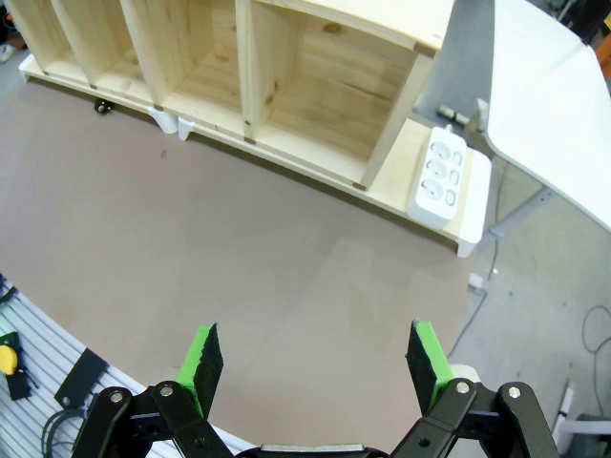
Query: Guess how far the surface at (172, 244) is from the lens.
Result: ~52.6 cm.
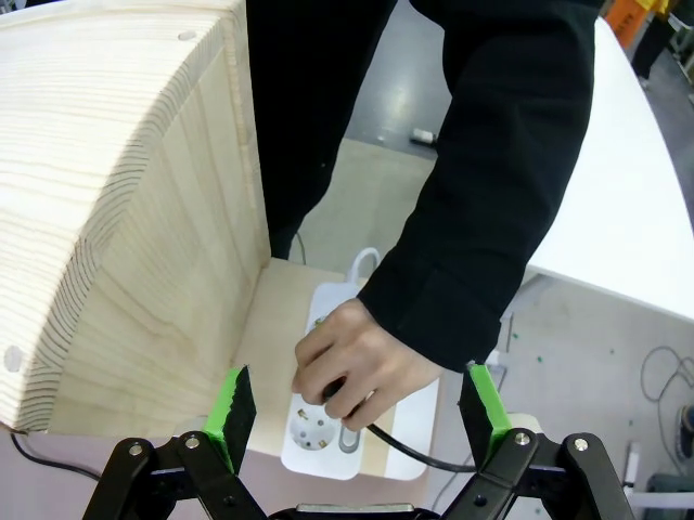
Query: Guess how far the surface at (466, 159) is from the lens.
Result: ~23.5 cm.
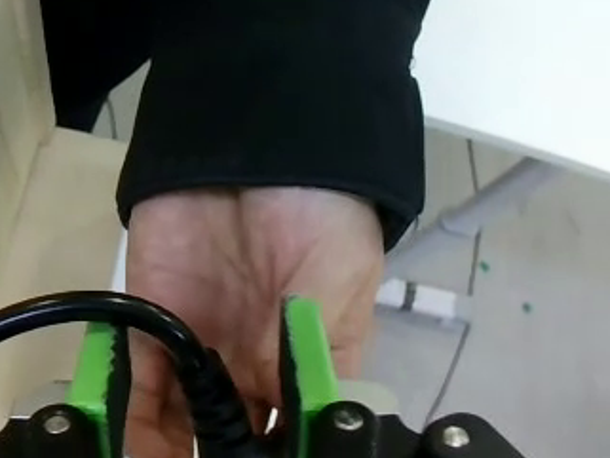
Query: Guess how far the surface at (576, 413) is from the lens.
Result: ~149.8 cm.
